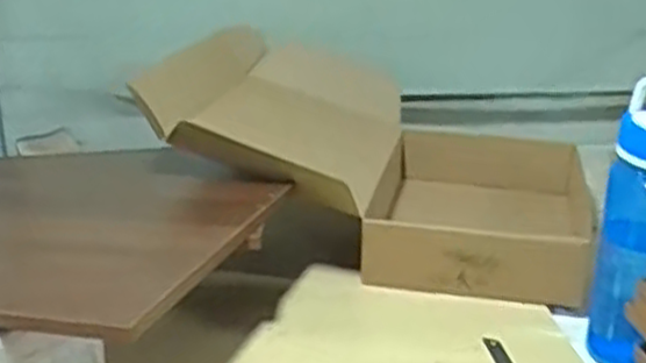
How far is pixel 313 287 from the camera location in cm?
102.5

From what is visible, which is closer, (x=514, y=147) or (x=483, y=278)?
(x=483, y=278)

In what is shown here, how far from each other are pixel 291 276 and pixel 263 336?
123mm

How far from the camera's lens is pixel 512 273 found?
3.372 ft

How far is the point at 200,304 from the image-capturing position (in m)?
0.964

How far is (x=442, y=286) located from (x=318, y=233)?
0.156m

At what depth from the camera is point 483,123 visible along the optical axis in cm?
156.8

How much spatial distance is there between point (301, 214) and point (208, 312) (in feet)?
0.493

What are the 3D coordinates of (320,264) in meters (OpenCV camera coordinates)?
(-0.003, 0.100, 1.056)

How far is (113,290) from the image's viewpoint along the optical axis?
79.6 centimetres

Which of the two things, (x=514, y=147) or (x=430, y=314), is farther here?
(x=514, y=147)

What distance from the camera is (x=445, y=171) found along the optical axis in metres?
1.317

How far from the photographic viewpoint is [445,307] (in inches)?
39.55

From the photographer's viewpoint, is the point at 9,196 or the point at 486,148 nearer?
the point at 9,196

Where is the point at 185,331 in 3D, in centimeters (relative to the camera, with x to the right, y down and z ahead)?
(-14.6, 15.9, 93.2)

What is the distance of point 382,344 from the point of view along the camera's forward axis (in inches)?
36.50

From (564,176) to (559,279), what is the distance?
0.301 meters

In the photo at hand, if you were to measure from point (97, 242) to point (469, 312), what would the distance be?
41.9 cm

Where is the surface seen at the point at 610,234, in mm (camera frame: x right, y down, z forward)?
(298, 55, 909)

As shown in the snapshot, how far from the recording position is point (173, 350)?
92.2cm

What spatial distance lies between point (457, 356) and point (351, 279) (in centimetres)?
18.7
